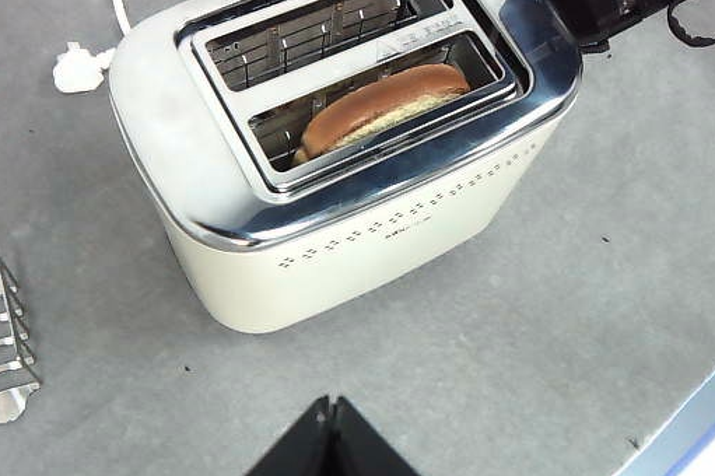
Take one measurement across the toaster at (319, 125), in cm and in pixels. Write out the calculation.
Physical span ~ 25.0 cm
Endpoints: (153, 202), (558, 17)
Apparent span = sqrt((558 - 153)**2 + (202 - 17)**2) = 445 px
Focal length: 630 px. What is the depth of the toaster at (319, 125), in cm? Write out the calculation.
Distance from the camera = focal length * physical span / apparent span = 630 * 25.0 / 445 = 35.4 cm
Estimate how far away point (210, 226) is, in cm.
30.8
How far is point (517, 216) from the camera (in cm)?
52.6
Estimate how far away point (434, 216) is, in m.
0.391
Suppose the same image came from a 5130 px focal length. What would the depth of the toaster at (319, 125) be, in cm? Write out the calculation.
Distance from the camera = focal length * physical span / apparent span = 5130 * 25.0 / 445 = 288.2 cm
